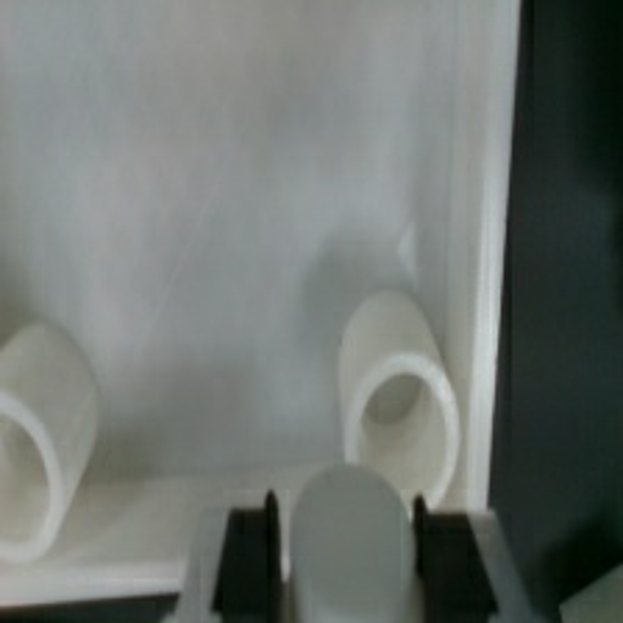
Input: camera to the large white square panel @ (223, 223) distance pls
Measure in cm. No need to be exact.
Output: Its depth is about 14 cm.
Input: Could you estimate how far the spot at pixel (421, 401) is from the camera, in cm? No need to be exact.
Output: Its depth is about 14 cm.
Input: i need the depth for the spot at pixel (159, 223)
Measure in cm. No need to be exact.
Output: Roughly 14 cm.
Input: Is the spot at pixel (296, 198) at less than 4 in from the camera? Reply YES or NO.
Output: NO.
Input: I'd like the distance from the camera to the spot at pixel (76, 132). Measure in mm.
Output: Close to 132 mm.
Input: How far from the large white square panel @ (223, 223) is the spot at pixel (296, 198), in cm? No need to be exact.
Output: They're about 2 cm apart.
